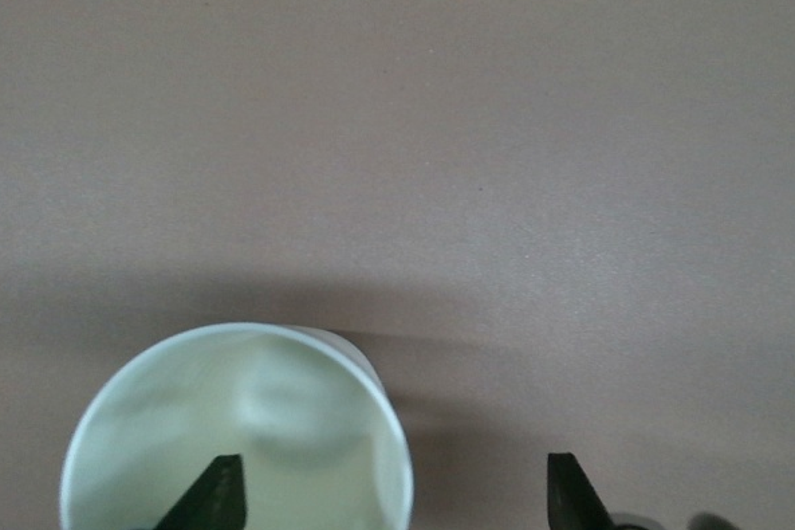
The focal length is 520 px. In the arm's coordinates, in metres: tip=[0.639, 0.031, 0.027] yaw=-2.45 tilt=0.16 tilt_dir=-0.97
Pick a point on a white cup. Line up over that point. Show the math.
White cup: at (288, 397)
Going straight down, the gripper lands at: (394, 460)
Offset right in the image: about -0.040 m
Offset up in the image: about 0.015 m
Image right, in the arm's axes = (cos(yaw), sin(yaw)) = (cos(-2.45), sin(-2.45)) = (-0.770, -0.638)
Image up, in the arm's axes = (-sin(yaw), cos(yaw)) = (0.638, -0.770)
Move = offset right * image right + offset up * image up = -0.040 * (-0.770, -0.638) + 0.015 * (0.638, -0.770) = (0.040, 0.014) m
Target = tip + move = (0.639, 0.031) + (0.040, 0.014) = (0.679, 0.045) m
Length of the move = sqrt(0.040^2 + 0.014^2) = 0.042 m
Lined up to begin with (within 0.02 m)? 0.042 >= 0.02, so no
